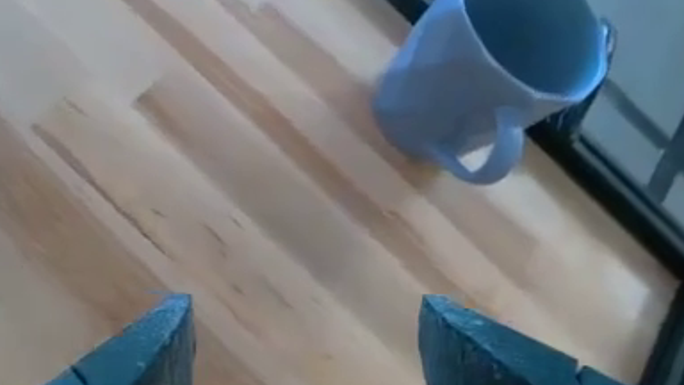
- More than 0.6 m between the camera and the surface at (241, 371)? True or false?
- False.
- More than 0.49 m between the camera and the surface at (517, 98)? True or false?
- False.
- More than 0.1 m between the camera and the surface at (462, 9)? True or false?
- True.
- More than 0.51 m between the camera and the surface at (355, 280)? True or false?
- False.
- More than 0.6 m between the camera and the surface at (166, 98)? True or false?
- False.
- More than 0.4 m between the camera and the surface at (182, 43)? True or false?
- False.
